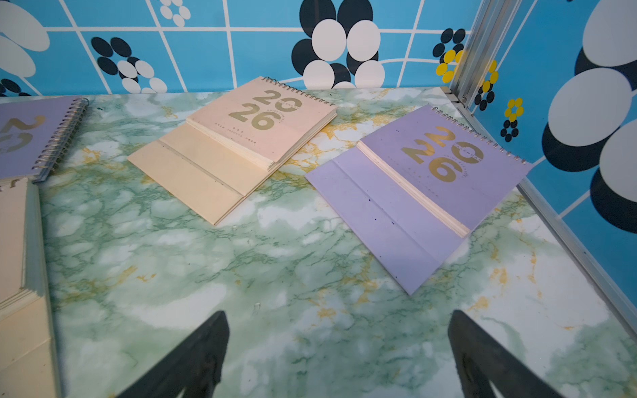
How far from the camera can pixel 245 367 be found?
5.98 inches

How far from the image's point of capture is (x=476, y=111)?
0.413 meters

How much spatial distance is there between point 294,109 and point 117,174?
21.2 cm

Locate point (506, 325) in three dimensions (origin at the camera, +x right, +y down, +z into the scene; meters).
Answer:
(0.141, 0.088, 0.162)

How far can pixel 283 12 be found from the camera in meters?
0.337

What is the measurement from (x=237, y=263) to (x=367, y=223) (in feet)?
0.392

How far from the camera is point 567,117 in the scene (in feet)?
0.869

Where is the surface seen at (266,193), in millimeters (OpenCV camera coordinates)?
(-54, -6, 240)

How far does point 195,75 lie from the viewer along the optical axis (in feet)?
1.273

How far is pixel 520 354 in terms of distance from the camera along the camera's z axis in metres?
0.151

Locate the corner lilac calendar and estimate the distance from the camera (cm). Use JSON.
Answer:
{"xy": [434, 172], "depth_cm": 24.4}

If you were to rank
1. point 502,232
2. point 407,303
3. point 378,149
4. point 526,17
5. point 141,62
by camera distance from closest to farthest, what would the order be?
point 407,303 < point 502,232 < point 378,149 < point 526,17 < point 141,62

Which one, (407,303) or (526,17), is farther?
(526,17)

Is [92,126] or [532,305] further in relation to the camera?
[92,126]

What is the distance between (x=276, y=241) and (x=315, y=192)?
2.58 inches

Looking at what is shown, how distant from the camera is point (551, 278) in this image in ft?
0.597

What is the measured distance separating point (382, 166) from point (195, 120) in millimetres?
242

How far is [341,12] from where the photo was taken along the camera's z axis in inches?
13.45
